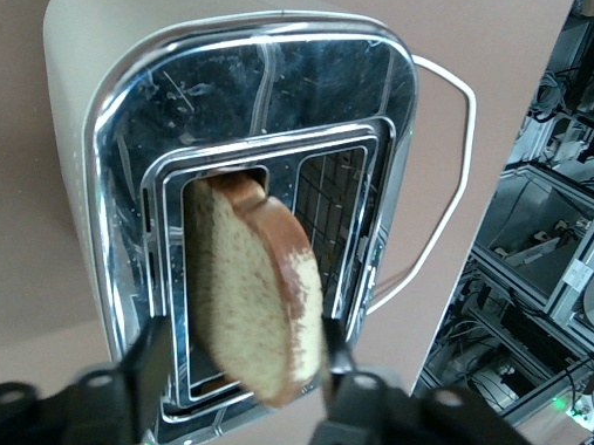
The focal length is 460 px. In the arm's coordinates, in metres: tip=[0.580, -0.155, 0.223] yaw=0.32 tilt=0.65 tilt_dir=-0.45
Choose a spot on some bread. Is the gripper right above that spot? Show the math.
Bread: pixel (253, 274)
Where the gripper would land: (199, 262)
Error right in the image ≈ 0.015 m
Error up in the image ≈ 0.007 m (as if seen from straight overhead; perspective puts the point's pixel below the landing spot)
Image right, in the arm's axes = (cos(yaw), sin(yaw)) = (cos(0.32), sin(0.32)) = (0.949, 0.315)
Image up, in the arm's axes = (-sin(yaw), cos(yaw)) = (-0.315, 0.949)
Move = error right · image right + error up · image up = 0.015 · (0.949, 0.315) + 0.007 · (-0.315, 0.949) = (0.012, 0.011) m
Goal = tip + move = (0.580, -0.155) + (0.012, 0.011) = (0.592, -0.144) m
Length of the move = √(0.012² + 0.011²) = 0.016 m
Lined up (within 0.02 m)? 0.016 < 0.02, so yes
